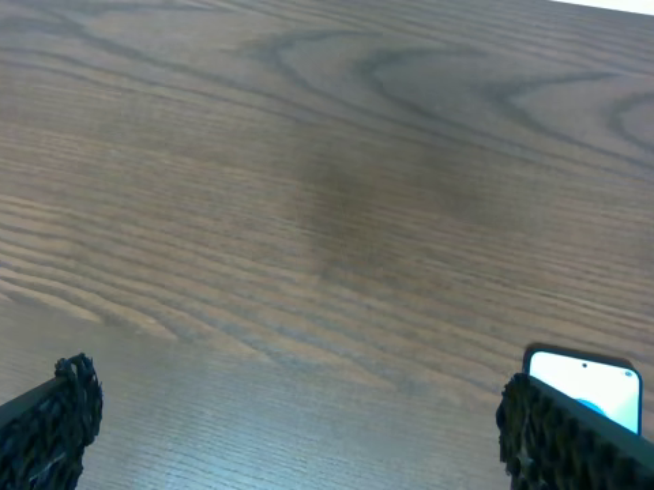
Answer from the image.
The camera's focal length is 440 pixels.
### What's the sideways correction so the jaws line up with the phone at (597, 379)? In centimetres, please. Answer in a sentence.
Taken left-right from the claw, the phone at (597, 379) is located 20.3 cm to the right.

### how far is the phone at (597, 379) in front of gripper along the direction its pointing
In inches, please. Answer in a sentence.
In the gripper's forward direction, the gap from the tips to the phone at (597, 379) measures 6.2 in.

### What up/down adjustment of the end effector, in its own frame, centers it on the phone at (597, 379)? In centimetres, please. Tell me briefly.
Go 14.0 cm down.

